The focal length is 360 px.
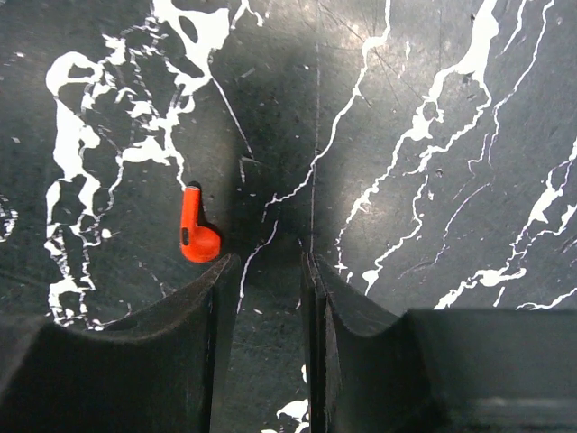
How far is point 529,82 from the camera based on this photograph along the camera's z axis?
0.13m

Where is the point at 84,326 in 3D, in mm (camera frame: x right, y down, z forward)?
(-106, 55, 182)

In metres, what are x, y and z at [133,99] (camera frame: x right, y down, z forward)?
(-0.060, -0.046, 0.136)

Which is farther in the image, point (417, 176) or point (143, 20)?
point (417, 176)

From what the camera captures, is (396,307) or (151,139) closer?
(151,139)

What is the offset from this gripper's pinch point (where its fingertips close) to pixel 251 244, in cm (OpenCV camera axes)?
(-0.9, -0.5, 1.1)

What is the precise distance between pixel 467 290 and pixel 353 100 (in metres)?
0.10

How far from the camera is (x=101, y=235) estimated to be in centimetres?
16.1

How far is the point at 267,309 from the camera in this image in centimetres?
17.5

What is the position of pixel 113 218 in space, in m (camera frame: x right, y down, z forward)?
(-0.078, 0.000, 0.157)

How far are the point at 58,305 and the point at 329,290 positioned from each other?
152 millimetres

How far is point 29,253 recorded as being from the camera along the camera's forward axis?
16.5cm

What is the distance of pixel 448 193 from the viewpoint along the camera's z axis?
149 millimetres

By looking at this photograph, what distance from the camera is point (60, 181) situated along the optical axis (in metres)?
0.15

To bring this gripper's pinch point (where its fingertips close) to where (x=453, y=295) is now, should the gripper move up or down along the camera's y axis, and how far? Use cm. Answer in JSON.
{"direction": "down", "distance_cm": 1.9}

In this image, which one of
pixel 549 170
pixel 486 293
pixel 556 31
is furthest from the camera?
pixel 486 293

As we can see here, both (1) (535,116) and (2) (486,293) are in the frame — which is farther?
(2) (486,293)

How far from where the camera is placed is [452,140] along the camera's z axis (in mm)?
140

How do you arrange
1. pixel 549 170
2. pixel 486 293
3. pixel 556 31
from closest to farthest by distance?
pixel 556 31 → pixel 549 170 → pixel 486 293

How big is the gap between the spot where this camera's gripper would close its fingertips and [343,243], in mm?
34

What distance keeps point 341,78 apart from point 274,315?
0.11 metres

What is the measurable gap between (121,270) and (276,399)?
111mm

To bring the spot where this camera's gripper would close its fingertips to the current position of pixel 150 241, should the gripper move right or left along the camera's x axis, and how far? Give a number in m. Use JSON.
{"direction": "left", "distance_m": 0.055}

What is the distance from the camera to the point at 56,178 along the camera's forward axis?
0.15m

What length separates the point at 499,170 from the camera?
0.473 ft

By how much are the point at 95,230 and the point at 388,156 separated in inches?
5.22

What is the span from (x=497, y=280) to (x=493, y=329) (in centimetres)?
15.5
